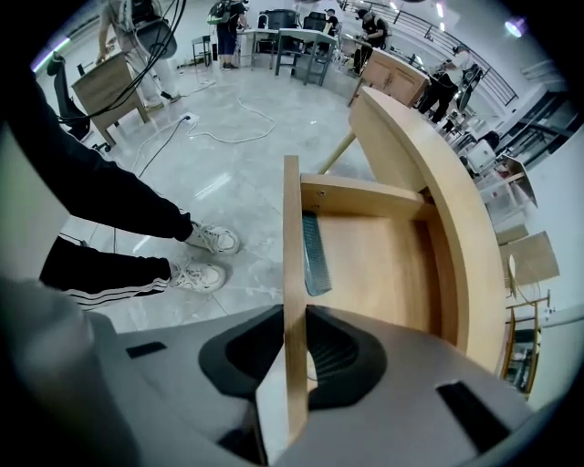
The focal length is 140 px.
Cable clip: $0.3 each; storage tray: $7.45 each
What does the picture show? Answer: It shows a wide-angle view over a gripper at an open wooden drawer, with a person standing nearby and more people in the background of a bright room.
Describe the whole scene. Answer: A gripper is at the front panel of an open, light wooden drawer with a flat, dark bluish-grey item inside. Someone in black trousers with white stripes and pale sneakers stands to the left on a shiny tiled floor. Behind them, several people are among tables and other furniture, and cables run across the floor.
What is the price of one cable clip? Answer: $0.3 each
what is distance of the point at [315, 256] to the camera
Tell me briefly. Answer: 14.7 cm from the camera.
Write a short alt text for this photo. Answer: A gripper's view of an open wooden drawer in a busy indoor workspace.
